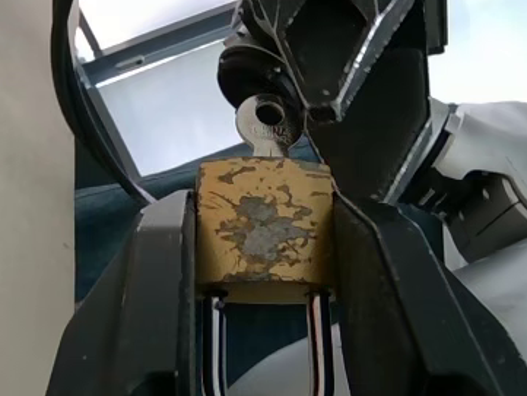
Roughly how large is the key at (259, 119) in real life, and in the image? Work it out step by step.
Actual span ≈ 1.2 cm
Edge pixels: (243, 103), (288, 148)
Apparent span = √((288 − 243)² + (148 − 103)²) = 64 px
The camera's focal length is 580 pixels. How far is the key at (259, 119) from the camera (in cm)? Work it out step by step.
Depth = focal length × actual span ÷ apparent span = 580 × 1.2 ÷ 64 = 10.9 cm
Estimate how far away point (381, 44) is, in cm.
9.7
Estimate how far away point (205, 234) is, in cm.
9.5
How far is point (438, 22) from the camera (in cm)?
14.9
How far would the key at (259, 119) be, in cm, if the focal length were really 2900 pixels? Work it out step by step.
Depth = focal length × actual span ÷ apparent span = 2900 × 1.2 ÷ 64 = 54.4 cm
